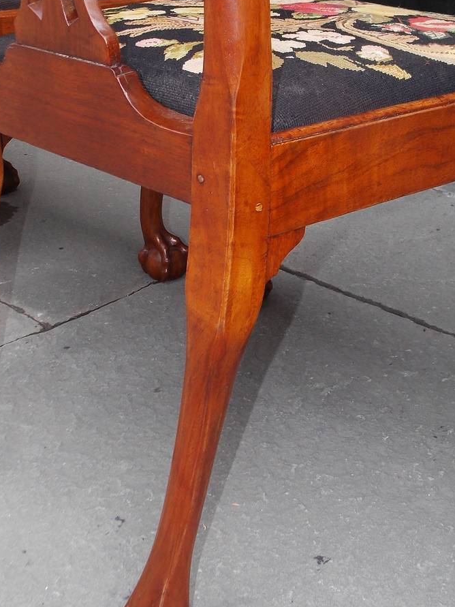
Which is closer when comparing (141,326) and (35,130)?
(35,130)

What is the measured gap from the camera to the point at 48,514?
1.11 metres

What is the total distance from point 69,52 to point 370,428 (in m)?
0.64

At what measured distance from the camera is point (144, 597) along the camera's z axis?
92 centimetres

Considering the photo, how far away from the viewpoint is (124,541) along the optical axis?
1.06 meters

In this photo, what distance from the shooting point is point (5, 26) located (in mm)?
1399

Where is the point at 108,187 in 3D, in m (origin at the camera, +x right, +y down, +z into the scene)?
(-0.26, -0.25, 2.12)

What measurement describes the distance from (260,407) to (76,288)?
0.47m

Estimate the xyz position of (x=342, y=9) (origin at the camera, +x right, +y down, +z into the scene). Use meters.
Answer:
(0.13, -0.34, 1.11)

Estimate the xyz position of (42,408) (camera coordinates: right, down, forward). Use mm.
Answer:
(-242, 136, 1304)

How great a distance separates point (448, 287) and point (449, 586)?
30.0 inches

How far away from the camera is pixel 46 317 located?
1.55 m

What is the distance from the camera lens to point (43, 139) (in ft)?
3.19

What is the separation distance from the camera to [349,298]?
1634 mm

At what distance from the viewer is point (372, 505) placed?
113 cm

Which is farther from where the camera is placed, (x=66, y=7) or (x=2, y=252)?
(x=2, y=252)

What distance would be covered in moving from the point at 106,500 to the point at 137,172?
435mm

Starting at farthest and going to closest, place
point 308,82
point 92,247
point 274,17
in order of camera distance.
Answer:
point 92,247 > point 274,17 > point 308,82

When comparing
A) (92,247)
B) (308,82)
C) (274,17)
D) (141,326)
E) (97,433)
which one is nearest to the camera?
(308,82)

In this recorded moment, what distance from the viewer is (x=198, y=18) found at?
1.00m

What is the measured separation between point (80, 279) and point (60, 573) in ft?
2.40

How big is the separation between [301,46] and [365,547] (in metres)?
0.53

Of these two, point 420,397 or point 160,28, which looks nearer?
point 160,28
